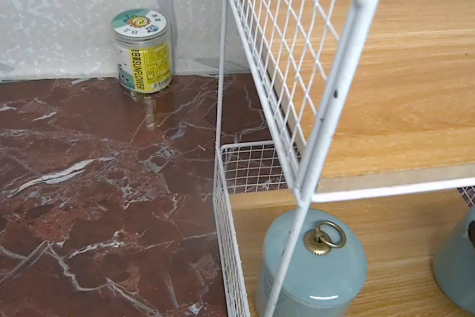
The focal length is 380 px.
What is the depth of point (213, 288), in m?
0.372
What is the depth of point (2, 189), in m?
0.432
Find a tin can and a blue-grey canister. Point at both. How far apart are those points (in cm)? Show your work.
Tin can: at (138, 27), depth ≈ 51.9 cm
Blue-grey canister: at (328, 265), depth ≈ 27.7 cm
Difference in the image plane ≈ 31.4 cm
Depth difference = 51.9 - 27.7 = 24.2 cm
Total distance = √(difference in the image plane² + depth difference²) = √(31.4² + 24.2²) = 39.6 cm
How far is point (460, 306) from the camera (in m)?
0.352
